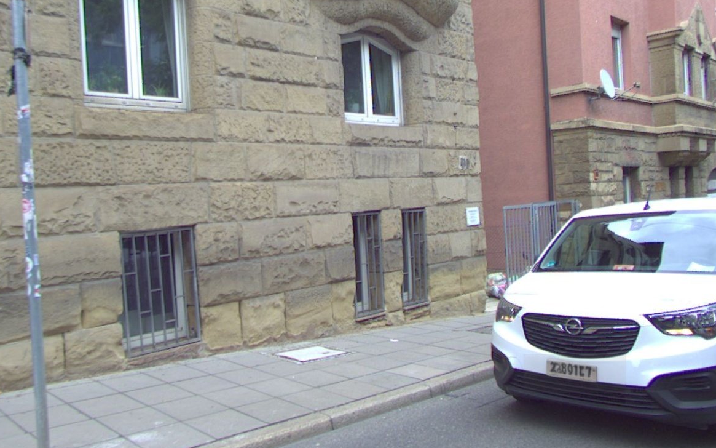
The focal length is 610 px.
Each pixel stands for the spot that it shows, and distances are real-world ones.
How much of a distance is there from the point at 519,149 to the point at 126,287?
1272 centimetres

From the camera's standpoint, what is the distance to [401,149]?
971 cm

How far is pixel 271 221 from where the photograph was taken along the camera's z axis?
7.64 meters

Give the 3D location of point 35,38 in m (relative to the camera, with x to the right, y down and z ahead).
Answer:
(-1.99, -1.11, 3.51)

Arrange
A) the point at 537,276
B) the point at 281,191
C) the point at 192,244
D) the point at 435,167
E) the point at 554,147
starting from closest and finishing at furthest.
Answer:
the point at 537,276, the point at 192,244, the point at 281,191, the point at 435,167, the point at 554,147

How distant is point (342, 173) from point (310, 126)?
853 millimetres

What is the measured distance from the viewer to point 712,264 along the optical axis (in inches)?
206

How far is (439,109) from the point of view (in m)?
10.6

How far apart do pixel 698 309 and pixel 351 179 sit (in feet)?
16.1

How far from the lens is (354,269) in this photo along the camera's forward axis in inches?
347

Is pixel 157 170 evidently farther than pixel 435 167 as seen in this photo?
No

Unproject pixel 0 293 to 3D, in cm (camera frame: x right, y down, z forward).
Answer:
(-326, 61, 515)

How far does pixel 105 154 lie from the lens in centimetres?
595

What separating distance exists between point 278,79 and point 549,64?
9776 mm

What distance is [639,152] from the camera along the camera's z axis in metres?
17.4

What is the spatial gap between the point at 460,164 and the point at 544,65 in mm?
6273

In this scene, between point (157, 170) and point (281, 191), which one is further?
point (281, 191)

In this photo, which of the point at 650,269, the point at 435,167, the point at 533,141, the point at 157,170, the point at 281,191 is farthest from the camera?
the point at 533,141

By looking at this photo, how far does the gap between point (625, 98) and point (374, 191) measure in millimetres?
10625

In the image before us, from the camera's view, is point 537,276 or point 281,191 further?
point 281,191

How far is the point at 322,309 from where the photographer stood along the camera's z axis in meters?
8.30

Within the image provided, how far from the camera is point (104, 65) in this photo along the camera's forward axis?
6.51 m

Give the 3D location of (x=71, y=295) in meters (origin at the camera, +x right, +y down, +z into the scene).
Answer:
(-2.80, 0.68, 5.63)
